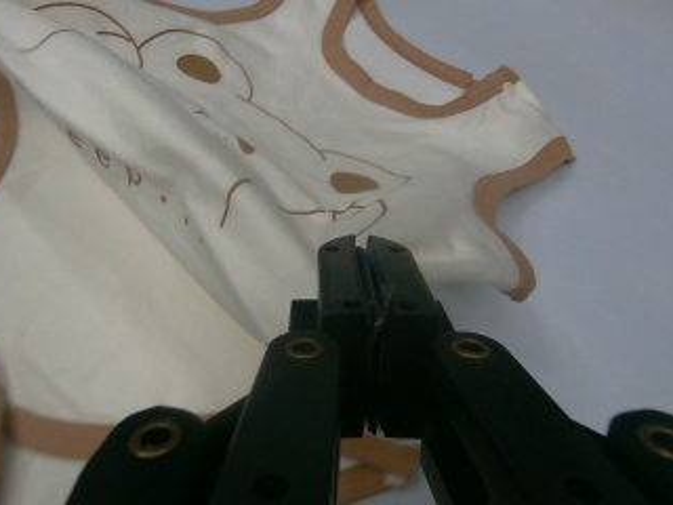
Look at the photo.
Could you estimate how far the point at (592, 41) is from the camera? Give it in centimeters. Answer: 29.4 cm
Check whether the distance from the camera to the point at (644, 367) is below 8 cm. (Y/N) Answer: N
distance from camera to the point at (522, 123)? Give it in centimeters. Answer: 24.8 cm
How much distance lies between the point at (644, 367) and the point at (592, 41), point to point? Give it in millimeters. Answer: 211 mm
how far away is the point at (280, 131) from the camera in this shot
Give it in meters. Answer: 0.237 m
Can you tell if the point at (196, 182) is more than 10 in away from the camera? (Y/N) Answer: N
